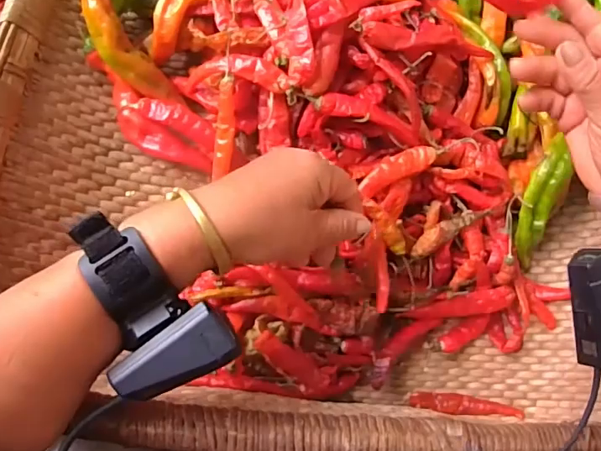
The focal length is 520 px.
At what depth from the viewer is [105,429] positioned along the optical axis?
0.282 meters

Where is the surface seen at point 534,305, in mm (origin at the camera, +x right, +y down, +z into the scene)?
(202, 72, 412)

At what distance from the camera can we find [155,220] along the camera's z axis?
256mm

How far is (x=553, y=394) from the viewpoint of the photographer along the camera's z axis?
0.390 m

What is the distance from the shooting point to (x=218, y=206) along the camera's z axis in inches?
10.31

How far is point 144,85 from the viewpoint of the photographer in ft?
1.306

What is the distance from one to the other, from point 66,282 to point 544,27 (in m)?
0.304

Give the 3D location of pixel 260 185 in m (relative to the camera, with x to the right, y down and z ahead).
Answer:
(-0.021, -0.021, 0.272)

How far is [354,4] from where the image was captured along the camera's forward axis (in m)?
0.361

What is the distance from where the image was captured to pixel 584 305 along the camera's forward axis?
0.256 m

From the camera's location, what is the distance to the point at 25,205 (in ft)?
1.163

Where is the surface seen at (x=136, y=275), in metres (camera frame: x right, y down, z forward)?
(-0.080, 0.025, 0.244)

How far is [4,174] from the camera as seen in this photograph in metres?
0.337
